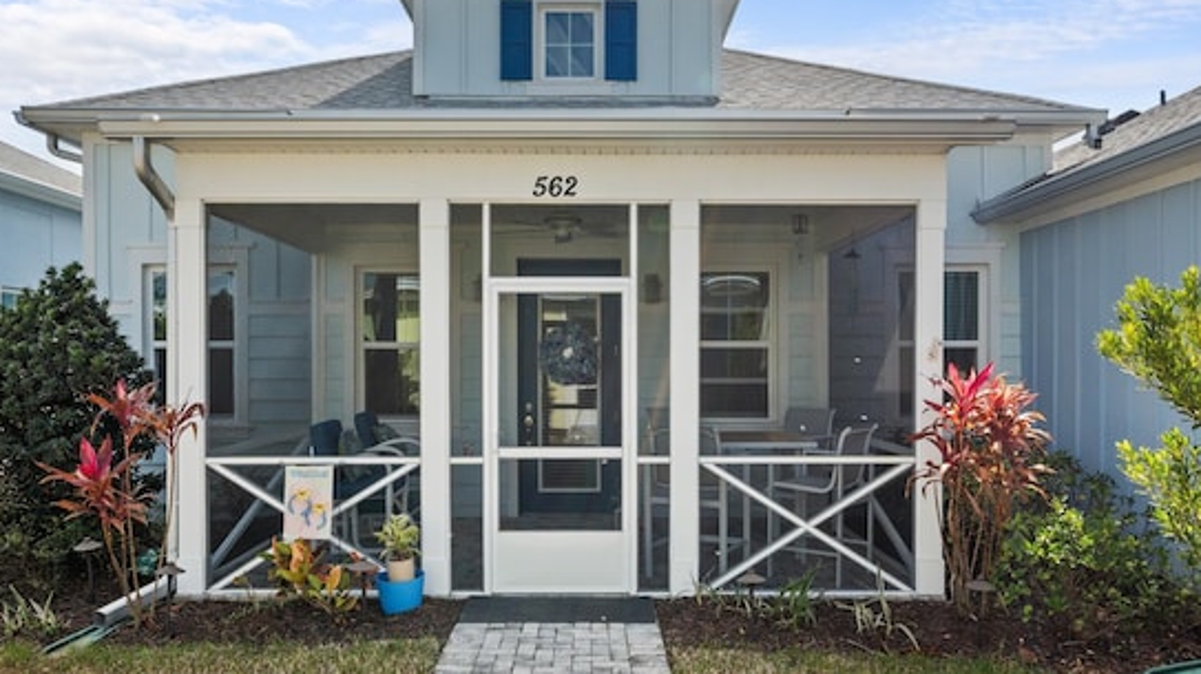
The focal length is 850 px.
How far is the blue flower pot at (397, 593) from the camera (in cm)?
545.3
